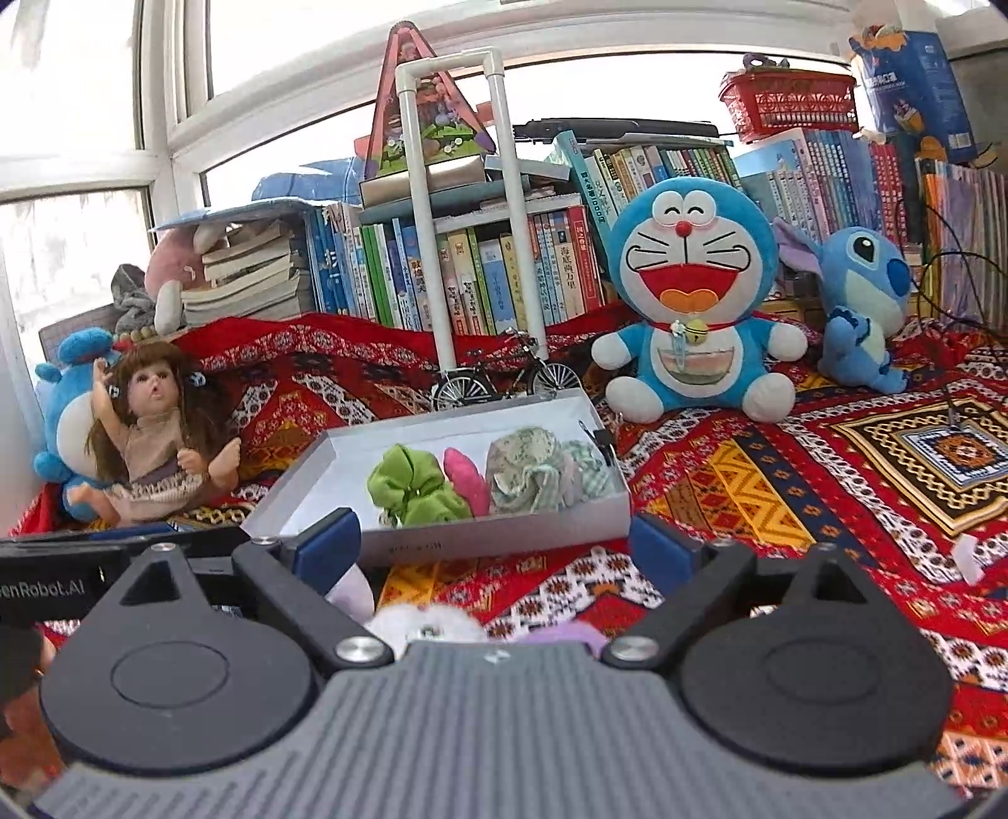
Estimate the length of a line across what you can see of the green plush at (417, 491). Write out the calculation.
Physical size ≈ 5.2 cm
Edge pixels: (385, 513), (443, 474)
Size in the image = √((443 - 385)² + (513 - 474)²) = 70 px
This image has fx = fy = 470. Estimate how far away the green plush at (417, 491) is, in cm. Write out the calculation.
Depth = focal length · physical size / size in the image = 470 · 5.2 / 70 = 34.9 cm
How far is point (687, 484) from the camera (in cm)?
33.3
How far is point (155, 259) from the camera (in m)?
0.518
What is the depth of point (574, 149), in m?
0.504
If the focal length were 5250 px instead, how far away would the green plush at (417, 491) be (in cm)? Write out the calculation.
Depth = focal length · physical size / size in the image = 5250 · 5.2 / 70 = 390.0 cm
